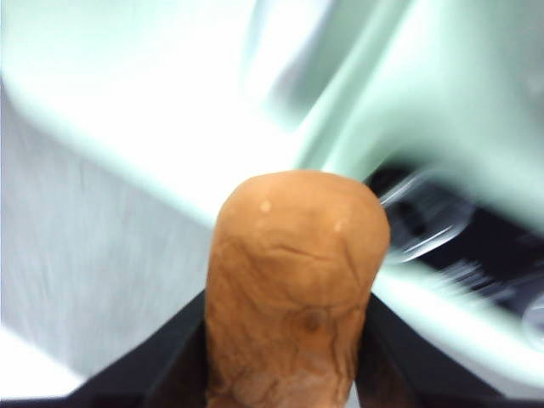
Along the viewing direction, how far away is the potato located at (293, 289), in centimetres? Around 8.9 cm.
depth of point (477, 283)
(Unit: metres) Its depth is about 0.183 m.
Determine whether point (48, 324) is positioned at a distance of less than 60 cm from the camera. yes
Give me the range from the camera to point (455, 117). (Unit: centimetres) Its depth is about 17.1 cm.
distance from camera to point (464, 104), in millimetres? It's roughly 168 mm from the lens.
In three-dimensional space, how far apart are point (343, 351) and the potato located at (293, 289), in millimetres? The distance is about 21 mm.
